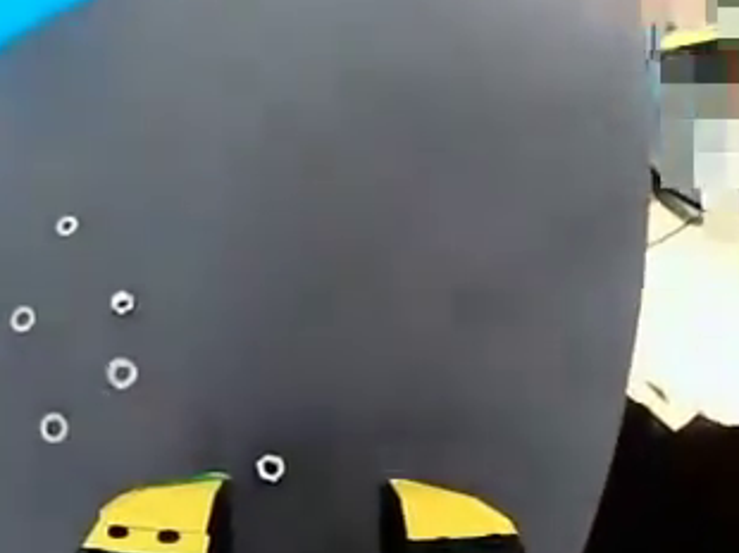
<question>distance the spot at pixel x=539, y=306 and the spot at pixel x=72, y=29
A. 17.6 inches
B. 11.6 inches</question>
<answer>B. 11.6 inches</answer>
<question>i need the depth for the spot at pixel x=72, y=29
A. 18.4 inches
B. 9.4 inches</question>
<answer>B. 9.4 inches</answer>
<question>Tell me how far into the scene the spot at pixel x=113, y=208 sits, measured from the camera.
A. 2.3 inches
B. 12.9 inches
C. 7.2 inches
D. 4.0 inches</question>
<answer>C. 7.2 inches</answer>
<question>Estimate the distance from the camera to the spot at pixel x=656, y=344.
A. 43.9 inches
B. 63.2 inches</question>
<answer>A. 43.9 inches</answer>
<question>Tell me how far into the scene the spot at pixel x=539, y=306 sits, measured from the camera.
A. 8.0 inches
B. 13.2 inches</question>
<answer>A. 8.0 inches</answer>
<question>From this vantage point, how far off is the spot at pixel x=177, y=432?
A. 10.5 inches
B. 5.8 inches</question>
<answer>B. 5.8 inches</answer>
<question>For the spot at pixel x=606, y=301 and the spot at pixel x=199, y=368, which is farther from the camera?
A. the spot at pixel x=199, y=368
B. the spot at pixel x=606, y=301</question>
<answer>B. the spot at pixel x=606, y=301</answer>
